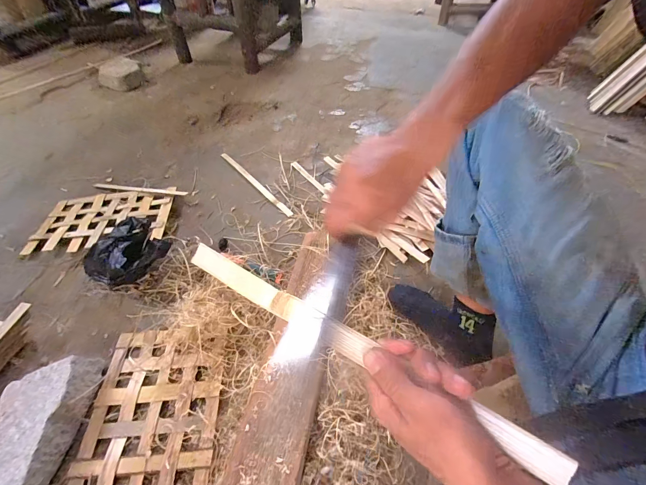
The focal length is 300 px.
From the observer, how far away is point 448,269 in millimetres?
513

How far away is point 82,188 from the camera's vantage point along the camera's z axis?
0.96 meters

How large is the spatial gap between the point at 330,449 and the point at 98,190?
98.4 centimetres

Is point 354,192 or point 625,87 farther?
point 625,87

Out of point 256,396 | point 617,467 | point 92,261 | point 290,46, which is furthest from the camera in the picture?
point 290,46

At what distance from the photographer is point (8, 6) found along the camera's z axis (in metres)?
1.61

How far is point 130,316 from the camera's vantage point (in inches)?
26.49

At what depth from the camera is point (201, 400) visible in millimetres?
563

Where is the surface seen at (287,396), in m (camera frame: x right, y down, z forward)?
(-0.062, 0.268, 0.530)

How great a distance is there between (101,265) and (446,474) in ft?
2.52

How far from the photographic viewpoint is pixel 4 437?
1.552 ft

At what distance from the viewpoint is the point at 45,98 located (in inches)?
58.79

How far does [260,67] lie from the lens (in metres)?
1.76

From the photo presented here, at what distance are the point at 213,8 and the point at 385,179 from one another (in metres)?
1.80

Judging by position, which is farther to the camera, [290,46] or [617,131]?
[290,46]

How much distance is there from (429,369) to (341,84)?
167.8cm

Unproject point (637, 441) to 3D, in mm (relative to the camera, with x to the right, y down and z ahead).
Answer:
(283, 179, 273)

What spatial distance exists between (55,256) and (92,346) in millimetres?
324

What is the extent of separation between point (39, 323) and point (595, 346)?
0.96 metres

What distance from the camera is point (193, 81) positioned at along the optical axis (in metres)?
1.81

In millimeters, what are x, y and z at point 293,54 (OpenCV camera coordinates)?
(-177, -1118, 1804)

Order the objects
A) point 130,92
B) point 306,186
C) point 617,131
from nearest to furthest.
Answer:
point 306,186 → point 617,131 → point 130,92

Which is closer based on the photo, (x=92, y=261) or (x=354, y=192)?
(x=354, y=192)
